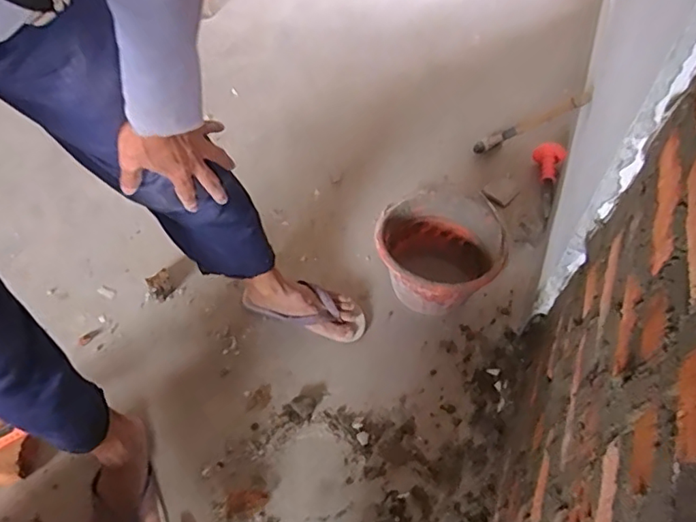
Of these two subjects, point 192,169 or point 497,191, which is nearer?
point 192,169

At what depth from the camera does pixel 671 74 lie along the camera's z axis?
611 mm

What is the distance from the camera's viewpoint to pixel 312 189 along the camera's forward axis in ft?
4.358

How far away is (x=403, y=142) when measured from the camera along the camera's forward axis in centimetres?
154.9

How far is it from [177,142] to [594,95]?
3.093 ft

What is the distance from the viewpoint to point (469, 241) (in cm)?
112.8

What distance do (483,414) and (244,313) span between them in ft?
1.615

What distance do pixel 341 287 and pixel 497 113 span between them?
84.4 centimetres

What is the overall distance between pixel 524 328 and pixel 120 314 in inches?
31.72

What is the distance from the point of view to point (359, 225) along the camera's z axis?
1.255 metres

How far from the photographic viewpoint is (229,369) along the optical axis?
40.49 inches

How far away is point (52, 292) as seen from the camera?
109.5cm

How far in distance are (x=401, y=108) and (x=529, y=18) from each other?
0.567 m

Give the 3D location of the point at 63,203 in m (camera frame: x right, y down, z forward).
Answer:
(-0.643, -0.130, 1.234)

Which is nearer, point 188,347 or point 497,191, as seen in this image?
point 188,347

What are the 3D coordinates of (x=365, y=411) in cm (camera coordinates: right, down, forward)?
(3.1, 26.9, 97.6)

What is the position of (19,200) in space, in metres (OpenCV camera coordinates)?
(-0.724, -0.134, 1.202)

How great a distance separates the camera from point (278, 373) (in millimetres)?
1014

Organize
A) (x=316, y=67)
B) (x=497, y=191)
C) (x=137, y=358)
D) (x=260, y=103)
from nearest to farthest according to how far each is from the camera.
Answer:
1. (x=137, y=358)
2. (x=497, y=191)
3. (x=260, y=103)
4. (x=316, y=67)

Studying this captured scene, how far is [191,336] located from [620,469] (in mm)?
818

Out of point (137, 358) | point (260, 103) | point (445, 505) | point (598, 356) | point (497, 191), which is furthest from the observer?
point (260, 103)

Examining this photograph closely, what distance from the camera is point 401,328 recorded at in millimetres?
1092

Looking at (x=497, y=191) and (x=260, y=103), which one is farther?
(x=260, y=103)
